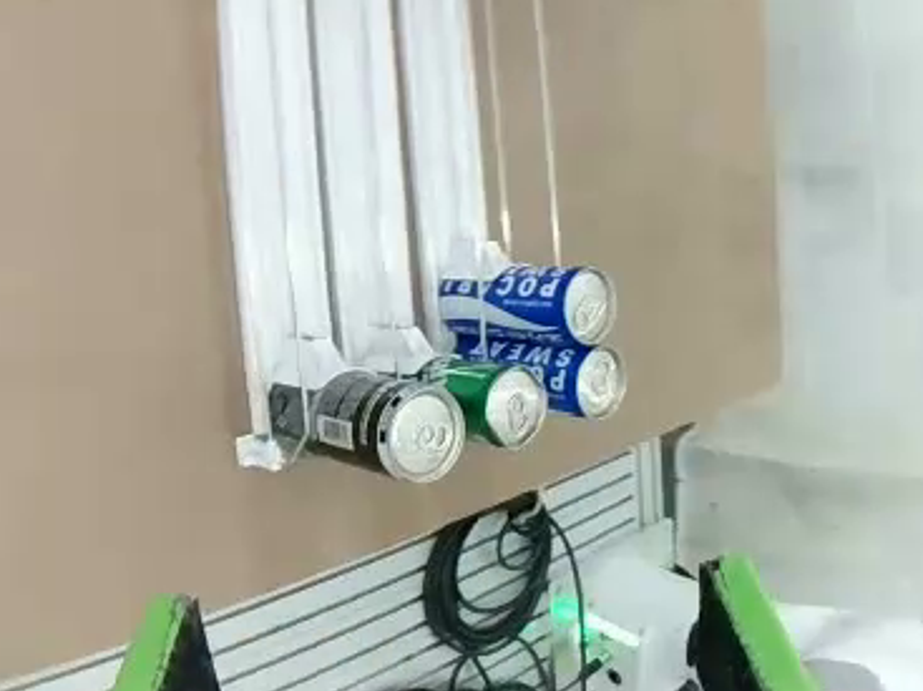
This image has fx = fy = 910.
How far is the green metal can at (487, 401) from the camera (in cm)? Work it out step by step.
Physical size: about 4.7 cm
Endpoints: (485, 441), (490, 364)
Size in the image = sqrt((490 - 485)^2 + (441 - 364)^2) = 77 px
Depth = focal length * physical size / size in the image = 910 * 4.7 / 77 = 55.5 cm
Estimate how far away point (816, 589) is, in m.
2.050
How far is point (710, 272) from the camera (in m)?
0.940
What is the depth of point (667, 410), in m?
0.902
